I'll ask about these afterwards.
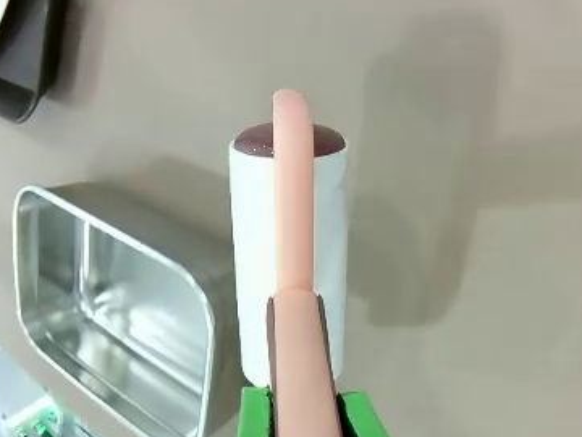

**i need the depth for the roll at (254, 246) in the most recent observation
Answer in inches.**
7.6in.

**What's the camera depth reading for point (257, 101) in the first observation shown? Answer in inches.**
11.9in.

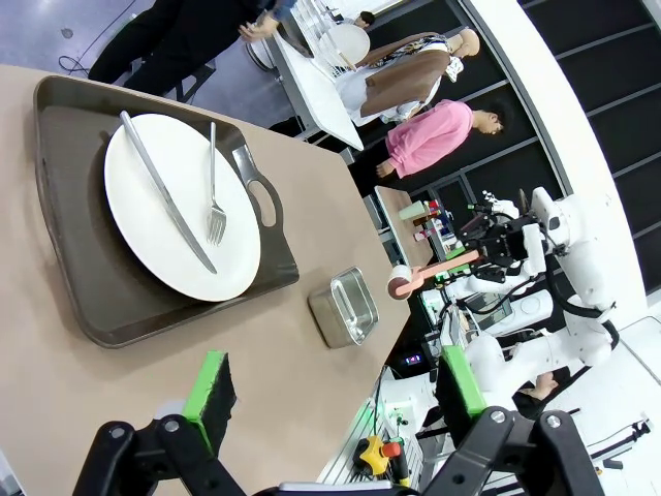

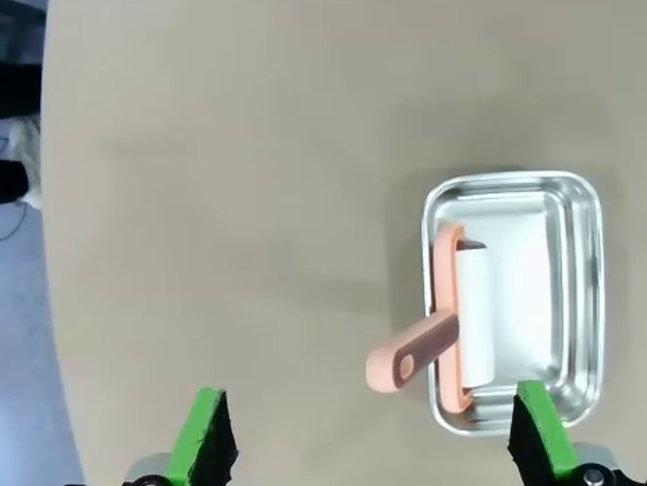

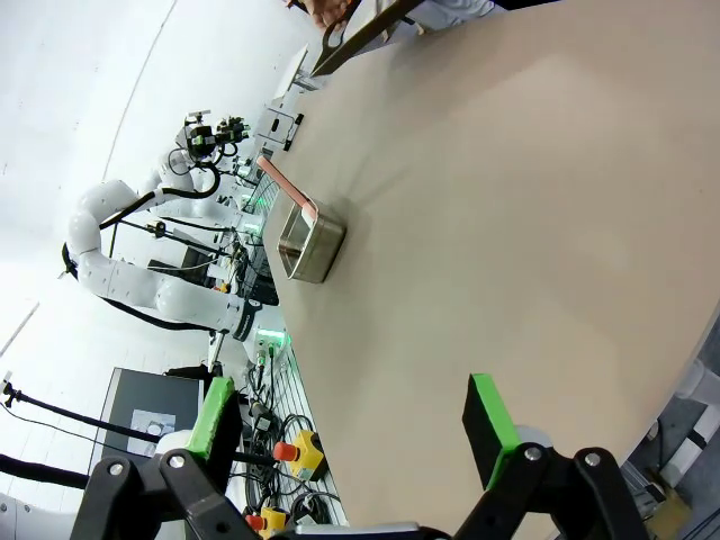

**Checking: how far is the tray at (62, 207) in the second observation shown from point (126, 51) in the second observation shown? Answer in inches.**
50.6in.

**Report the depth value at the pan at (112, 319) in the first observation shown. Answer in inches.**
16.3in.

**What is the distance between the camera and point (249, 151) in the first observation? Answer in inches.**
7.3in.

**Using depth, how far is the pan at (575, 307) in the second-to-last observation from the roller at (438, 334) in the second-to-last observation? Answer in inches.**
5.8in.

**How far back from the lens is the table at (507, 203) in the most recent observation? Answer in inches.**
13.4in.

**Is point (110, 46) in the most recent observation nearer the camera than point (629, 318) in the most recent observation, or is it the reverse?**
Point (629, 318) in the most recent observation.

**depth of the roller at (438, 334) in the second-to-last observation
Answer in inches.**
11.5in.

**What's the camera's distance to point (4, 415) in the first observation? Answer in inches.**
28.4in.

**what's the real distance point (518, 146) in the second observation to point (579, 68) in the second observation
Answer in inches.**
47.2in.

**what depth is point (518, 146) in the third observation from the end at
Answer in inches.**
148.6in.

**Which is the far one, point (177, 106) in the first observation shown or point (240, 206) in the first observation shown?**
Point (177, 106) in the first observation shown.

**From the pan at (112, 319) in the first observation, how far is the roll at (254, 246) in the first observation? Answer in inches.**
10.2in.

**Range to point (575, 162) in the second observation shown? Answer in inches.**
130.0in.

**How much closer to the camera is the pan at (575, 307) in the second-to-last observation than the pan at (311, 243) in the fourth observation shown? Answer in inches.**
10.0in.

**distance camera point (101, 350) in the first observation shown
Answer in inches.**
15.7in.

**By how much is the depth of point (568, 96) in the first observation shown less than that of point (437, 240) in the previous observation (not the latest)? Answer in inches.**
4.6in.

